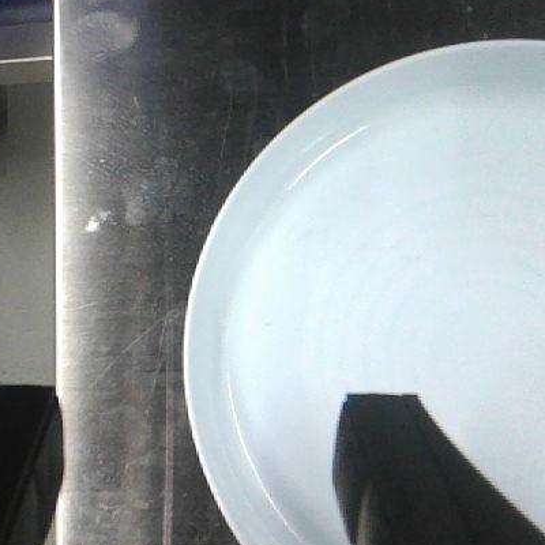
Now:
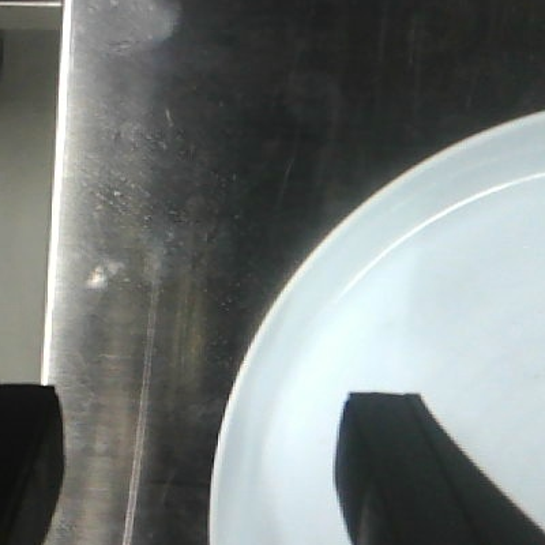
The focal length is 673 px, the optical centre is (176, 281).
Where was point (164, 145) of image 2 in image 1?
[134, 122]
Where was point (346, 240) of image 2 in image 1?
[267, 171]
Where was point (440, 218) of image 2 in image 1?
[337, 153]
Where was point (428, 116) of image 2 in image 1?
[322, 82]
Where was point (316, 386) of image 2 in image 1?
[260, 285]
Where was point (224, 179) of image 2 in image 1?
[180, 142]
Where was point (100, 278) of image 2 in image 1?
[94, 224]
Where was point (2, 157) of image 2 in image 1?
[13, 205]
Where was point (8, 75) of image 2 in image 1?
[14, 130]
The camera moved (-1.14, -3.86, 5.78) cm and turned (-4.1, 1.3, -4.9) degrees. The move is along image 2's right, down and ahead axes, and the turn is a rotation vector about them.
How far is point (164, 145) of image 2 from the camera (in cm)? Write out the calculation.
In image 1: (134, 122)
Lens distortion: small
Without the rotation = (134, 122) rotated by (4.1, -1.3, 4.9) degrees = (134, 66)
Shift in y = 66 - 145 = -79 px
Pixels from centre = 66 - 281 = -215 px
Depth = (focal length * move down - pixels from centre * move ahead) / shift = (673 * (-3.86) - (-215) * 5.78) / (-79) = (-2597.78 - (-1242.7)) / (-79) = -1355.08 / (-79) = 17.2 cm
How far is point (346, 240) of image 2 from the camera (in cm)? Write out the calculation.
In image 1: (267, 171)
Lens distortion: small
Without the rotation = (267, 171) rotated by (4.1, -1.3, 4.9) degrees = (264, 129)
Shift in y = 129 - 240 = -111 px
Pixels from centre = 129 - 281 = -152 px
Depth = (focal length * move down - pixels from centre * move ahead) / shift = (673 * (-3.86) - (-152) * 5.78) / (-111) = (-2597.78 - (-878.56)) / (-111) = -1719.22 / (-111) = 15.5 cm
